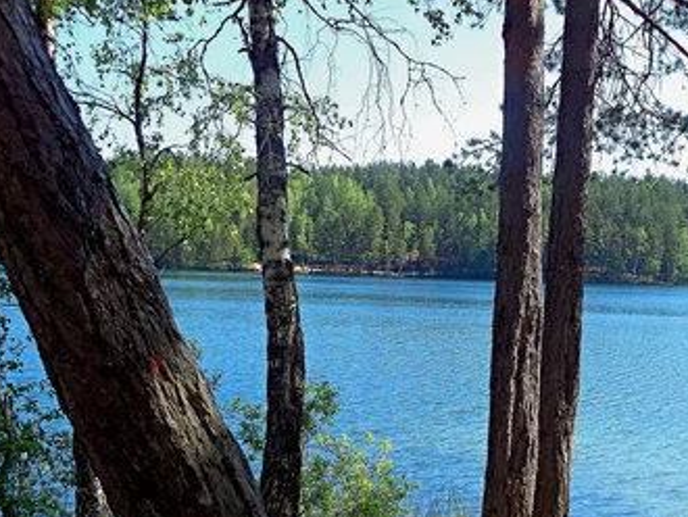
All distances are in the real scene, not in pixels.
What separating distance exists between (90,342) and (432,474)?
39.6ft

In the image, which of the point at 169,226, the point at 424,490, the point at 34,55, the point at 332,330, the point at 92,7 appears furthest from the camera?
the point at 332,330

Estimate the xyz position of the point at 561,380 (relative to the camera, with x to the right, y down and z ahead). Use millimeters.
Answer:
(1798, 1006, 6563)

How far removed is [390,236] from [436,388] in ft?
190

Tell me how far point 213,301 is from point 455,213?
123 ft

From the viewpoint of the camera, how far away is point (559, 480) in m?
6.54

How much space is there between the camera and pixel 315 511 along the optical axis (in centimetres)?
935

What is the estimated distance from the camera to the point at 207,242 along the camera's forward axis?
8148mm

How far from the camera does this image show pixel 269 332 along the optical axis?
20.6 ft

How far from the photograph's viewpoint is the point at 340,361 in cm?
2407

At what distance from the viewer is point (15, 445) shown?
22.4 feet

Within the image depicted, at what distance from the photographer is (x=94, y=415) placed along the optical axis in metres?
1.83

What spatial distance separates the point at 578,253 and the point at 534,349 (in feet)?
3.72

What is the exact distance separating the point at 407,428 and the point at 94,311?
15.0 meters

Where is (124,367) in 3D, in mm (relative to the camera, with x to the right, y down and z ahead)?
(-473, 240, 1823)

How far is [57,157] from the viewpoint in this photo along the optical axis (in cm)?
180

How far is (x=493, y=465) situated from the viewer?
5.93 meters

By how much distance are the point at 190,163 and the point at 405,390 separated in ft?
45.8

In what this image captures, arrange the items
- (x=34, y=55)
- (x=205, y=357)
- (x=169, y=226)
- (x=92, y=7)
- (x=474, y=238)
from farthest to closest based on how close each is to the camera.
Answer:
(x=474, y=238) > (x=205, y=357) > (x=169, y=226) > (x=92, y=7) > (x=34, y=55)

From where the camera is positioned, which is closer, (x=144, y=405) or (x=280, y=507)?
(x=144, y=405)

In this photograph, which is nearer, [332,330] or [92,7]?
[92,7]

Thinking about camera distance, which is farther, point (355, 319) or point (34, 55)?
point (355, 319)

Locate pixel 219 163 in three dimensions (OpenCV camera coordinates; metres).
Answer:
(-1.04, -0.80, 7.21)
